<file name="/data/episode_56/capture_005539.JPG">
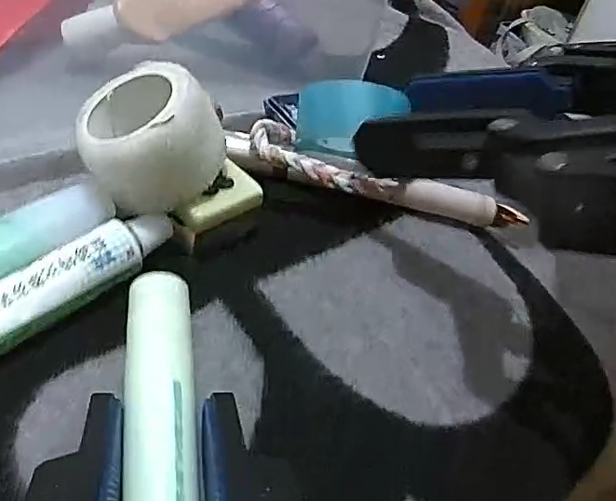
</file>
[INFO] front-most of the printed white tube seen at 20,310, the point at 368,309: The printed white tube seen at 20,310.
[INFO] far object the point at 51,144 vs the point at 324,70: The point at 324,70.
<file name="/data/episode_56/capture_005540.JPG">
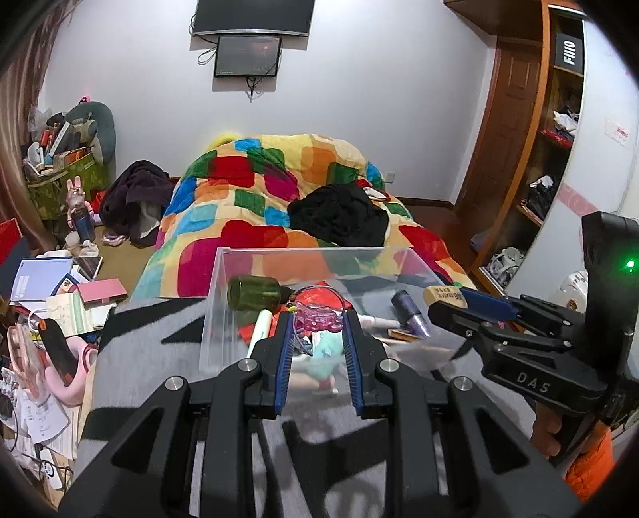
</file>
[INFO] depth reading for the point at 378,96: 1526 millimetres.
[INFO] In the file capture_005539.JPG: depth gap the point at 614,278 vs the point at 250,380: 72 millimetres.
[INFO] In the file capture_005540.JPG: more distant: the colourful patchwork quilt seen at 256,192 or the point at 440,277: The colourful patchwork quilt seen at 256,192.
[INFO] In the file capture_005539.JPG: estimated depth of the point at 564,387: 163 millimetres.
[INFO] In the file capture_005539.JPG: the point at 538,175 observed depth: 112 millimetres.
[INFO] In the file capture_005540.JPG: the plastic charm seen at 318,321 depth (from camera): 130 millimetres.
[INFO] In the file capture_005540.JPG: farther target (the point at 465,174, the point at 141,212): The point at 465,174.
